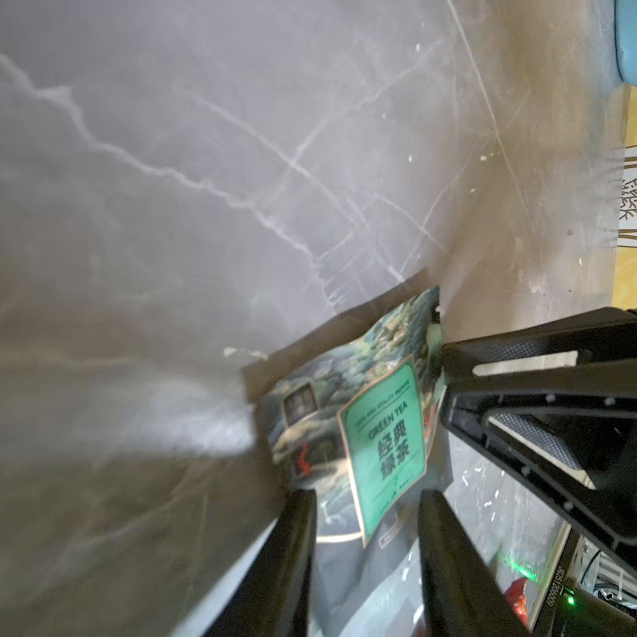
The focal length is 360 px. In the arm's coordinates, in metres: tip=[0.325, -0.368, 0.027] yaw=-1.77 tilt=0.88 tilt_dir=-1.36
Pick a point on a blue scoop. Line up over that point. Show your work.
Blue scoop: at (630, 41)
Where the gripper would land: (330, 489)
Error right in the image: about 0.370 m
Error up in the image: about 0.242 m
Image right, in the arm's axes = (cos(yaw), sin(yaw)) = (cos(-1.77), sin(-1.77)) = (-0.198, -0.980)
Image up, in the arm's axes = (-sin(yaw), cos(yaw)) = (0.980, -0.198)
Move = error right * image right + error up * image up = 0.370 * (-0.198, -0.980) + 0.242 * (0.980, -0.198) = (0.164, -0.411) m
Target = tip + move = (0.325, -0.368) + (0.164, -0.411) = (0.489, -0.779) m
Distance to move = sqrt(0.164^2 + (-0.411)^2) = 0.443 m
Already lined up (within 0.02 m)? 0.443 >= 0.02, so no
